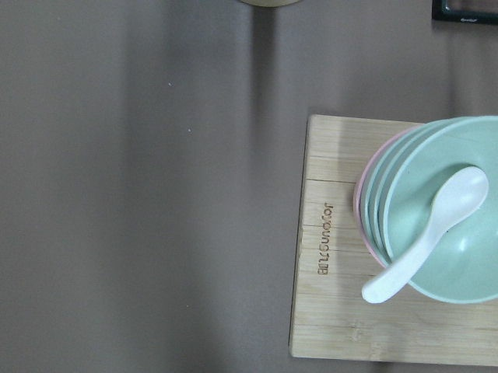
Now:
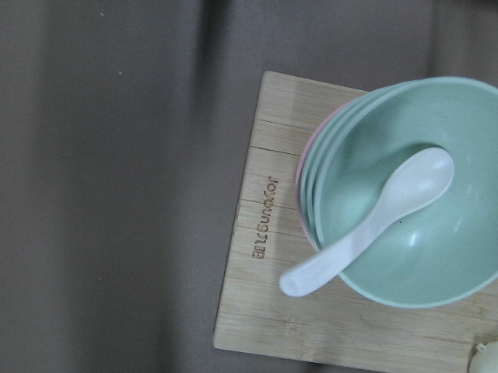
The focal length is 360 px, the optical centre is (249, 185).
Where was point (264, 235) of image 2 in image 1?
[326, 253]
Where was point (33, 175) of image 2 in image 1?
[124, 223]
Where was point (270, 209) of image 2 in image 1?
[328, 231]
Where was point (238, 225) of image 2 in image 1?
[303, 247]
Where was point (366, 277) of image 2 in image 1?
[428, 281]
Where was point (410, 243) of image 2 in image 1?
[458, 249]
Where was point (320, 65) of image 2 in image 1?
[355, 103]
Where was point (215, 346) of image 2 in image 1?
[293, 355]
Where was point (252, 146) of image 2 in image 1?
[308, 179]
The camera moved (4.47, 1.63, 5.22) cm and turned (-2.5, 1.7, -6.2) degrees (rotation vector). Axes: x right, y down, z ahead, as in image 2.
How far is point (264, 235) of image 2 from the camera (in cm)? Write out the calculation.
Same point in image 1: (326, 253)
Lens distortion: small
Corrected for the turn = (326, 253) rotated by (2.5, -1.7, 6.2) degrees = (308, 244)
Parallax in x = 308 - 264 = 44 px
Pixels from centre = 308 - 249 = 59 px
Depth = (focal length × move right - pixels from centre × move ahead) / parallax = (360 × 4.47 - 59 × 5.22) / 44 = (1609.2 - 307.98) / 44 = 1301.22 / 44 = 29.6 cm
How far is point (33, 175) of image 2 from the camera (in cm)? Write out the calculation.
Same point in image 1: (124, 223)
Lens distortion: small
Corrected for the turn = (124, 223) rotated by (2.5, -1.7, 6.2) degrees = (110, 193)
Parallax in x = 110 - 33 = 77 px
Pixels from centre = 110 - 249 = -139 px
Depth = (focal length × move right - pixels from centre × move ahead) / parallax = (360 × 4.47 - (-139) × 5.22) / 77 = (1609.2 - (-725.58)) / 77 = 2334.78 / 77 = 30.3 cm
